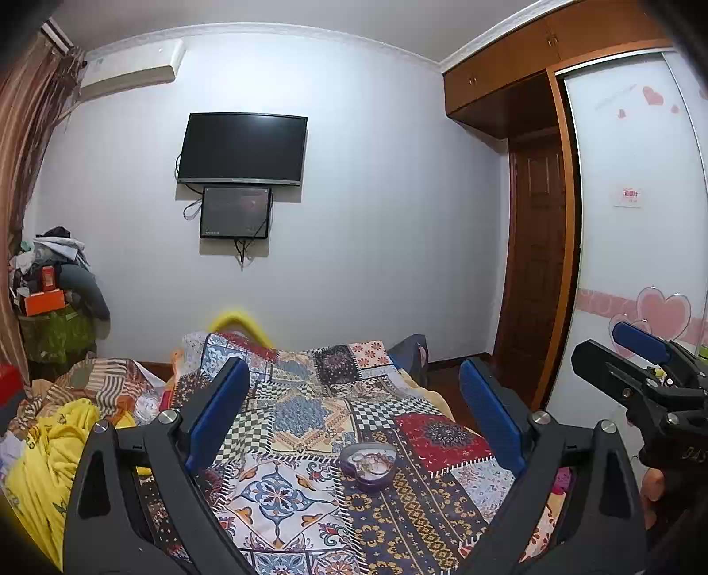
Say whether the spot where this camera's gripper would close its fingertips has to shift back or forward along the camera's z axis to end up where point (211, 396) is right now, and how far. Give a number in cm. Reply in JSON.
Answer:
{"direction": "back", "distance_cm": 4.5}

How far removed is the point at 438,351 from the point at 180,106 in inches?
101.37

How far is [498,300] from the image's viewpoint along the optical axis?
2164mm

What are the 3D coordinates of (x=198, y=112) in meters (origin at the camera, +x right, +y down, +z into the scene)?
(-0.959, -1.060, 1.208)

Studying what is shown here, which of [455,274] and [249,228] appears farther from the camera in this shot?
[455,274]

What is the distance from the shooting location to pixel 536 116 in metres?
1.352

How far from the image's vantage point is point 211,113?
3.895 ft

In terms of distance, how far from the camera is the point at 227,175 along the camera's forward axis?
4.260ft

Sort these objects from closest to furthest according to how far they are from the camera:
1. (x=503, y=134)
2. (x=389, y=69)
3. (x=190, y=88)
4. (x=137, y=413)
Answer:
(x=137, y=413), (x=190, y=88), (x=389, y=69), (x=503, y=134)

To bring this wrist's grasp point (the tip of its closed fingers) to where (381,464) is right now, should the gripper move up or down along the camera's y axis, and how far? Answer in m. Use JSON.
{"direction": "down", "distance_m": 0.264}

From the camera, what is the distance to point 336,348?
1.042m

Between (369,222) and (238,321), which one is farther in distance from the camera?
(369,222)

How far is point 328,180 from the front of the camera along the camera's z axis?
156.5 cm

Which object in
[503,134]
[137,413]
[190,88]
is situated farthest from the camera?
[503,134]

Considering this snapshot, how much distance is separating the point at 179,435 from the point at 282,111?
1.780m

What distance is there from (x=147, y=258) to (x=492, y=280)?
258.9cm

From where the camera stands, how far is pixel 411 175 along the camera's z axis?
5.708ft

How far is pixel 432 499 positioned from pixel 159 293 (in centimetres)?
165.9

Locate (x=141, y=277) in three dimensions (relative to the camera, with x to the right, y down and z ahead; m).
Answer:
(-1.277, -0.044, 1.261)

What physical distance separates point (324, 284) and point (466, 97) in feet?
5.514

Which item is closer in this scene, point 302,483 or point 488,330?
point 302,483

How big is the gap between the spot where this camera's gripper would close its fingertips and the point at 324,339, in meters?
1.629

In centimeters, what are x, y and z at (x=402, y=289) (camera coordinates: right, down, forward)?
(32.1, 2.8, 184.6)

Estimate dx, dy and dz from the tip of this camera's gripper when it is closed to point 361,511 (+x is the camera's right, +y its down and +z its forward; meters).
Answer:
(0.009, 0.298, 0.167)

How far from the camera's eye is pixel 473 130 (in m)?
1.867

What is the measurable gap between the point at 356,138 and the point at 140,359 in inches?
79.32

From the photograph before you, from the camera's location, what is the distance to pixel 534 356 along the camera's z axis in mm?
1719
